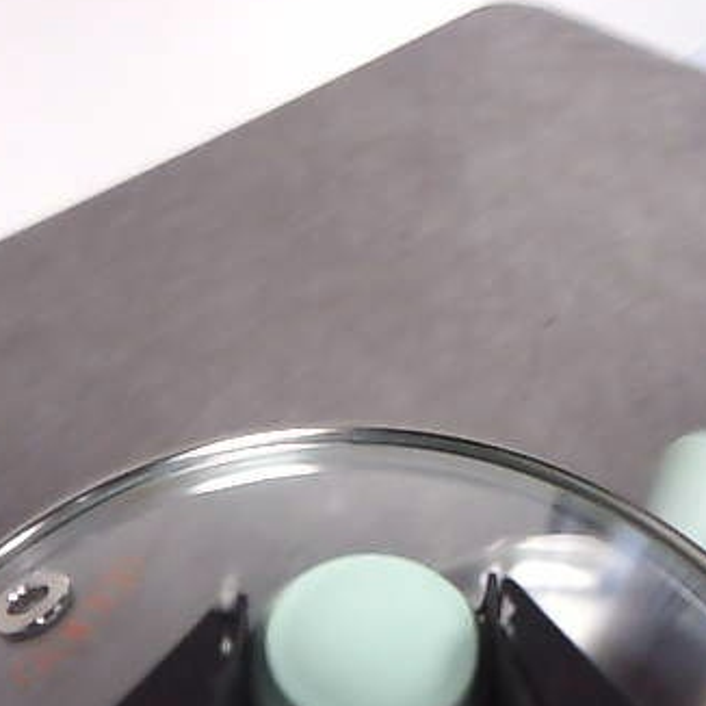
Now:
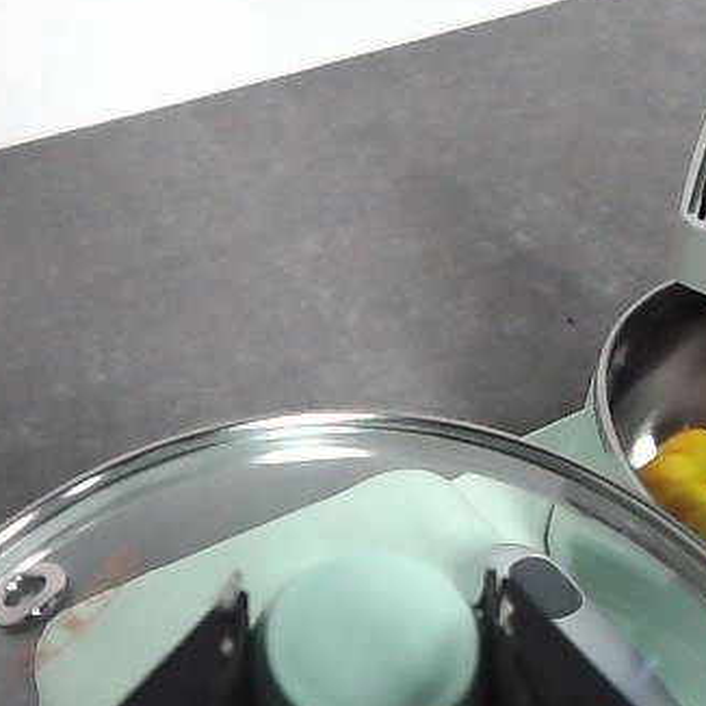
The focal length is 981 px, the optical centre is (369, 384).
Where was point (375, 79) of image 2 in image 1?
[17, 267]
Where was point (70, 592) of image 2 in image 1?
moved
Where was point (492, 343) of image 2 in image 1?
hidden
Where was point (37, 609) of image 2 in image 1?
moved
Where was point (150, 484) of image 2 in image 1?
moved
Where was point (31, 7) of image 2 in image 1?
out of view
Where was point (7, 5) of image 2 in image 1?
out of view
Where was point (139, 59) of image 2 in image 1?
out of view
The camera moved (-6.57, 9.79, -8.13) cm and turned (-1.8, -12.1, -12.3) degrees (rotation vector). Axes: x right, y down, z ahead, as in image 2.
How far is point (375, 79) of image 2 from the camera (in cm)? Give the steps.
Same point in image 1: (17, 267)
Lens distortion: small
Corrected for the turn = (17, 267) rotated by (1.8, 12.1, 12.3) degrees = (269, 194)
Shift in y = 194 - 79 = 115 px
Pixels from centre = 194 - 384 = -190 px
Depth = (focal length · move down - pixels from centre · move ahead) / shift = (981 · 9.79 - (-190) · (-8.13)) / 115 = (9603.99 - 1544.7) / 115 = 8059.29 / 115 = 70.1 cm
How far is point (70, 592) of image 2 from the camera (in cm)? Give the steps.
Same point in image 1: it moved, so can't triangulate
Depth ≈ 17.5 cm
